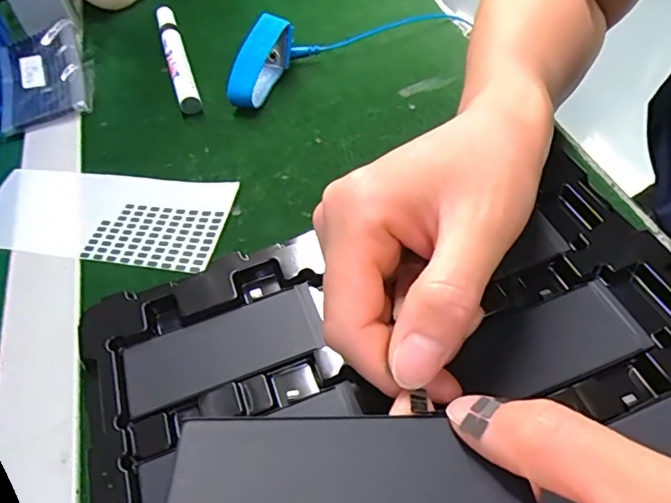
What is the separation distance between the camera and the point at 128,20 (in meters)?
0.45

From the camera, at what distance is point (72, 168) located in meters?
0.35

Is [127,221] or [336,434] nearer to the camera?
[336,434]

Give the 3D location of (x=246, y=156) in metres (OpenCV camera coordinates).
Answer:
(-0.057, -0.061, 0.337)

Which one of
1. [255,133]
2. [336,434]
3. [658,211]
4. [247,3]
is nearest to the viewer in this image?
[336,434]

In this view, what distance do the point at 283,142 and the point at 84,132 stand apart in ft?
0.47

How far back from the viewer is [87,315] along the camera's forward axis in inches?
10.21

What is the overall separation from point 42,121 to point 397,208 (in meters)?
0.32

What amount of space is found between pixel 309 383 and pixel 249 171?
0.487 feet

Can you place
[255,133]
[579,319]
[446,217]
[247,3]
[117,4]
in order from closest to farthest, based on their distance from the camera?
[446,217], [579,319], [255,133], [247,3], [117,4]

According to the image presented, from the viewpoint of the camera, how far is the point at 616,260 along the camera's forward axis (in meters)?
0.25

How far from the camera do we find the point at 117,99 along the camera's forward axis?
388 millimetres

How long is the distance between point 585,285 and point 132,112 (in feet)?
1.03

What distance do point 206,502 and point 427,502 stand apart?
5.6 cm

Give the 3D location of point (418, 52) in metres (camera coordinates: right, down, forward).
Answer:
(0.062, -0.149, 0.393)

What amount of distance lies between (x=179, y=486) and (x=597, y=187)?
10.26 inches

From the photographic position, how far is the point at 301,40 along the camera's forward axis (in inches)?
16.79

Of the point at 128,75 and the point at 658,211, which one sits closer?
the point at 658,211

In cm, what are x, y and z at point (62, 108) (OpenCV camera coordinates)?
(-19.4, -10.2, 37.6)

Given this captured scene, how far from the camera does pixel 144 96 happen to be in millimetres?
390

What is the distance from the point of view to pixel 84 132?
366 millimetres

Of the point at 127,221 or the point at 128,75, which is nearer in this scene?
the point at 127,221

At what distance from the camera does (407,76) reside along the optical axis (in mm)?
375
